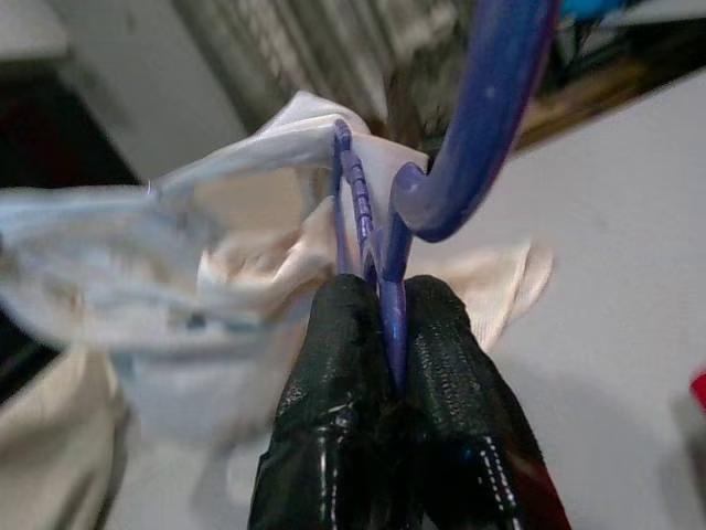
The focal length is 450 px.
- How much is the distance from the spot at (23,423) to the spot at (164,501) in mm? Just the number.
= 181
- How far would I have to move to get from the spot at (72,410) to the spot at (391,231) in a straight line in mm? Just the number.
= 499
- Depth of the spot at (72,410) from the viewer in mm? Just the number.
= 450
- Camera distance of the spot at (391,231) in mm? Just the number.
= 77
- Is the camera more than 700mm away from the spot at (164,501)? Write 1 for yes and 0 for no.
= 0
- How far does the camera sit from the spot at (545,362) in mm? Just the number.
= 274
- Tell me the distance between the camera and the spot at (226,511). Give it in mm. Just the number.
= 301
